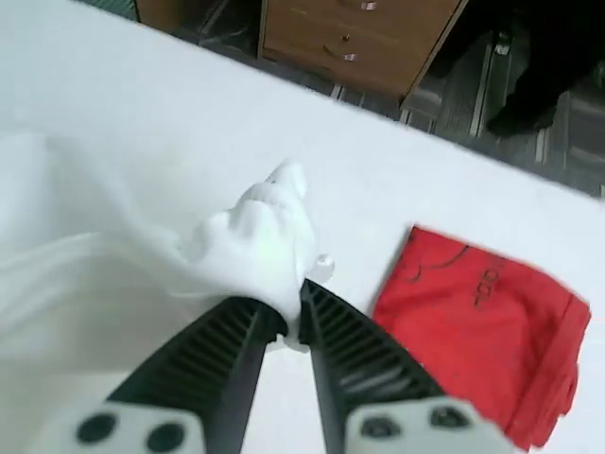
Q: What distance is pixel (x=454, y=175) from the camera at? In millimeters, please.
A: 452
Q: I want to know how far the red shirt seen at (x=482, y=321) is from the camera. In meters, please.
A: 0.363
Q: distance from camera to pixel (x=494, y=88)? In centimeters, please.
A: 151.5
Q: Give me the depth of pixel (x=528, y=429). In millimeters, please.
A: 328
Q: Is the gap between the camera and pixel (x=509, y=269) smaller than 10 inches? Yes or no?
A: No.
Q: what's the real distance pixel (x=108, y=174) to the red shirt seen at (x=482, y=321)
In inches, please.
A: 14.0
